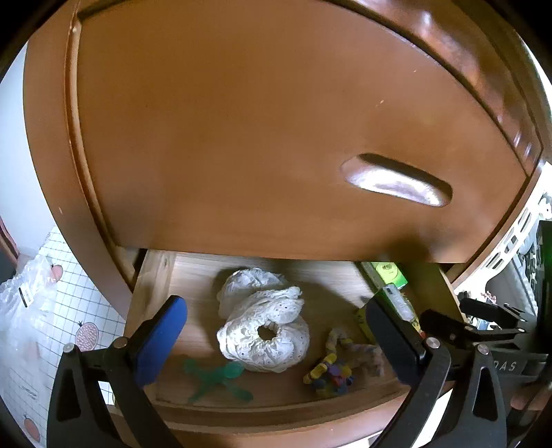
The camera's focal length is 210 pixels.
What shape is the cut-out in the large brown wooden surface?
It is a long slot with rounded ends.

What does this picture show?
A black gripper reaches towards a curved wooden drawer that holds a crumpled white item, a colourful beaded object and some green items.

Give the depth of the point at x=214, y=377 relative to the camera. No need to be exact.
~6 inches.

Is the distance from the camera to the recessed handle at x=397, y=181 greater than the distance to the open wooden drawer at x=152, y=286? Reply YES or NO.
NO.

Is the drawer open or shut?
The drawer is open.

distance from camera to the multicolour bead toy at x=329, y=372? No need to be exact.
~6 inches.

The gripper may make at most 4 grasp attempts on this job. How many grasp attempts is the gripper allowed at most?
4 attempts

